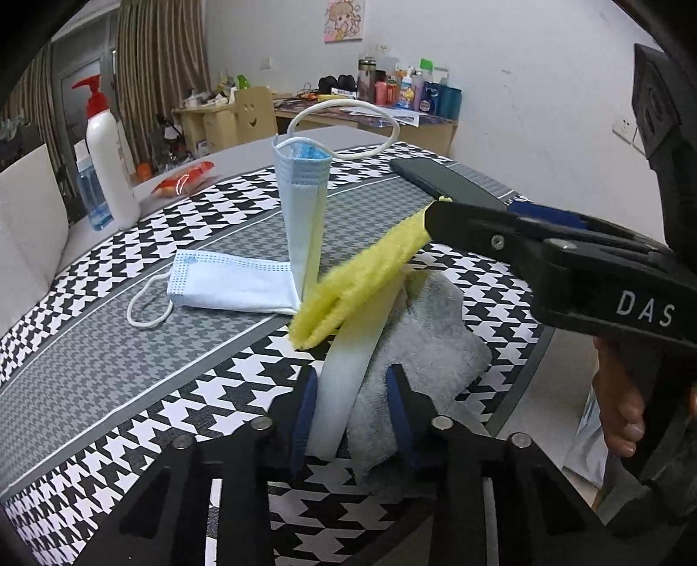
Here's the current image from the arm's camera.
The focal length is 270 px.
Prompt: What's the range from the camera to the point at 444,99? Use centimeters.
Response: 78.0 centimeters

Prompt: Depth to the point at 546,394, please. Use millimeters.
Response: 124 millimeters

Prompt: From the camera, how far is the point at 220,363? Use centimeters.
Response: 13.2 centimeters

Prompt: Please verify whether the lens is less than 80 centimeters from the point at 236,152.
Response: yes

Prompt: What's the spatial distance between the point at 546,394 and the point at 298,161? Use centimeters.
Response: 18.0 centimeters

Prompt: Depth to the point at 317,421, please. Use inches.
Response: 4.2 inches

